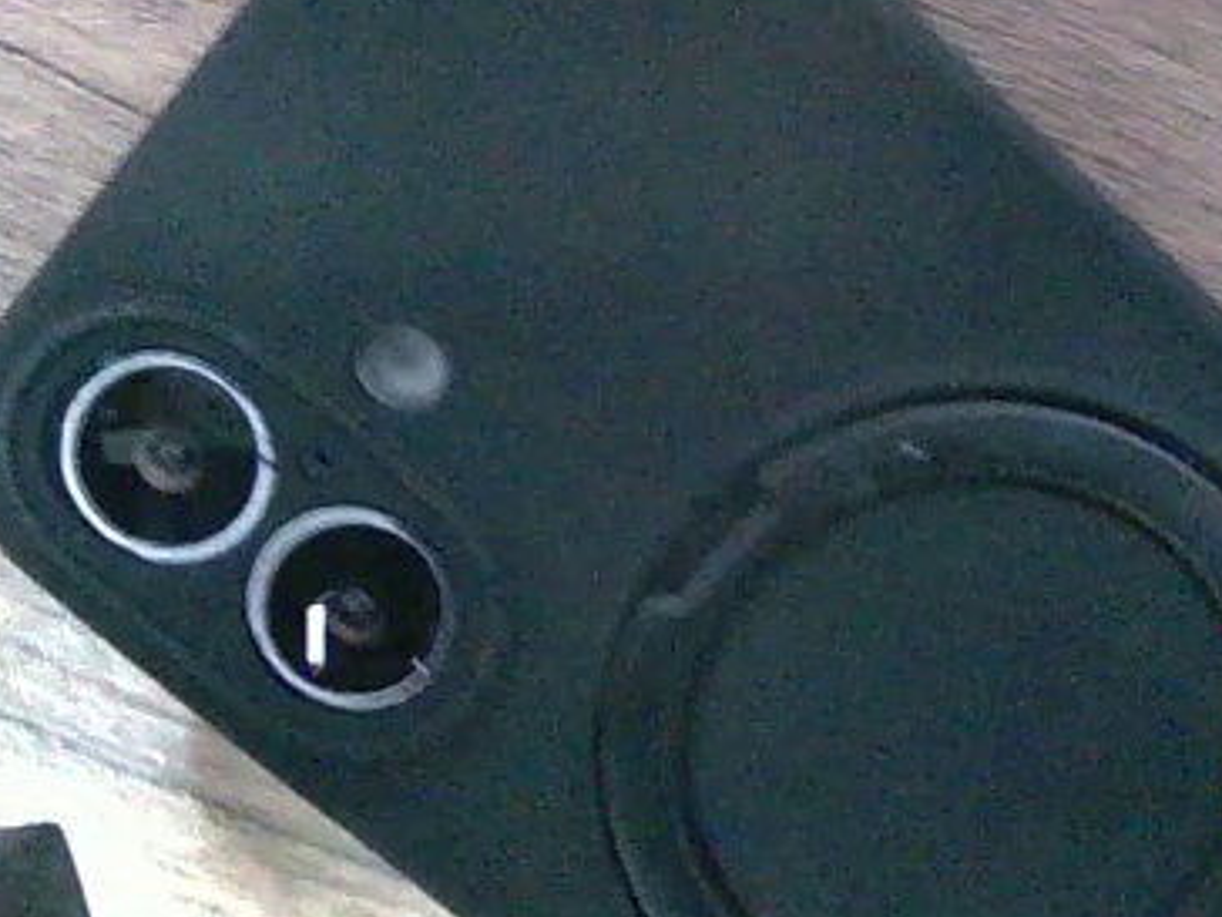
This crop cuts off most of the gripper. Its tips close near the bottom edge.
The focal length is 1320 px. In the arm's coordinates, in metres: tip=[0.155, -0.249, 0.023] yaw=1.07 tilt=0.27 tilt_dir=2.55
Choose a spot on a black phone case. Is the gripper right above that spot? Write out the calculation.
Black phone case: pixel (941, 619)
Going straight down, the gripper lands at: (687, 851)
Gap right in the image ~ 0.019 m
Gap up in the image ~ 0.019 m
Image right, in the arm's axes = (cos(yaw), sin(yaw)) = (cos(1.07), sin(1.07)) = (0.480, 0.877)
Image up, in the arm's axes = (-sin(yaw), cos(yaw)) = (-0.877, 0.480)
Move = gap right * image right + gap up * image up = 0.019 * (0.480, 0.877) + 0.019 * (-0.877, 0.480) = (-0.008, 0.026) m
New position = tip + move = (0.155, -0.249) + (-0.008, 0.026) = (0.147, -0.223) m
Length of the move = sqrt((-0.008)**2 + 0.026**2) = 0.027 m
Lined up (within 0.02 m)? 0.027 >= 0.02, so no
